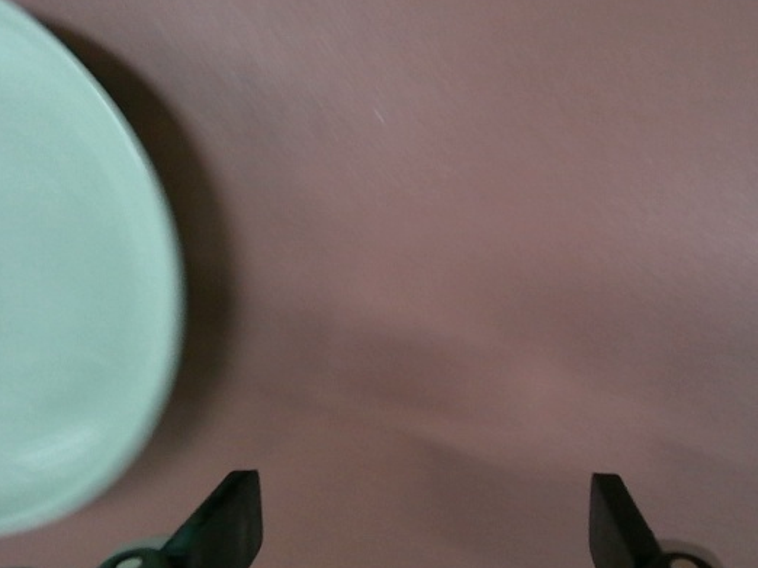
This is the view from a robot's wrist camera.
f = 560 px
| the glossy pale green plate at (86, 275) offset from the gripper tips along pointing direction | 49 mm |
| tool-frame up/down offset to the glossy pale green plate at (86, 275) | up: 65 mm |
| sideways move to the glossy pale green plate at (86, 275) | left: 129 mm |
